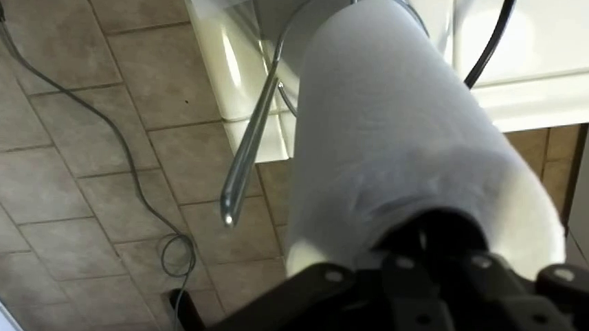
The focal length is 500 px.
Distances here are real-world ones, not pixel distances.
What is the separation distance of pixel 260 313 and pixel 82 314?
2292 mm

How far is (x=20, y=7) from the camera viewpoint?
4.546ft

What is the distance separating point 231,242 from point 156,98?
0.601 meters

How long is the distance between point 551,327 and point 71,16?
59.34 inches

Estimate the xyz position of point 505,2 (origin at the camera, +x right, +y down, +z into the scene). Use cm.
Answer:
(15.0, -11.6, 35.6)

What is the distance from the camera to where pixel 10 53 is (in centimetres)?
146.9

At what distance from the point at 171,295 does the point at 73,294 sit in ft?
1.321

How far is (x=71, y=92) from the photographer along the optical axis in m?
1.525

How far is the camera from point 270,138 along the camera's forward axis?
473 mm

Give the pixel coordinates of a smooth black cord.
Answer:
(504, 17)

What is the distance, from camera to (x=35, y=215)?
5.991 ft

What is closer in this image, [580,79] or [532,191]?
[532,191]

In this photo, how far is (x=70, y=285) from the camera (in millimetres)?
2035

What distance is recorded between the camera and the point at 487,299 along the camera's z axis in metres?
0.105

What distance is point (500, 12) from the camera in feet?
1.269

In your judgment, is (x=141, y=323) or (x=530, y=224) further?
(x=141, y=323)

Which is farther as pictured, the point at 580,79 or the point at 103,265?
the point at 103,265

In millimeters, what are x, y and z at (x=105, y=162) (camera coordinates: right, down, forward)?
(-609, -8, 1668)

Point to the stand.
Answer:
(253, 142)
